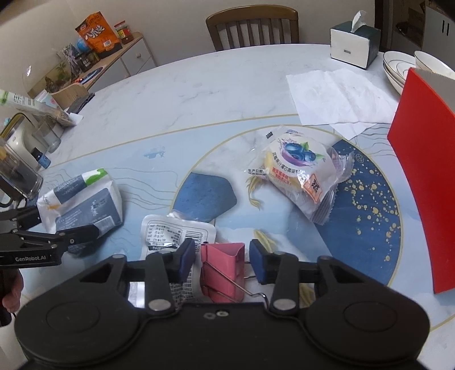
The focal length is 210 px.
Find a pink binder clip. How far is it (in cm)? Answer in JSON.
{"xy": [225, 267], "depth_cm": 12.7}
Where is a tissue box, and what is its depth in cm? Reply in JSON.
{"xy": [353, 43], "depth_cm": 27.4}
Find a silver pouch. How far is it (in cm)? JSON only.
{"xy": [171, 230], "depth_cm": 18.0}
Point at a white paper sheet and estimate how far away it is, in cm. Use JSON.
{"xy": [335, 97], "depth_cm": 26.4}
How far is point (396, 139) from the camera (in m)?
0.189
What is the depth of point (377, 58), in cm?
32.1
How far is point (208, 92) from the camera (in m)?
0.344
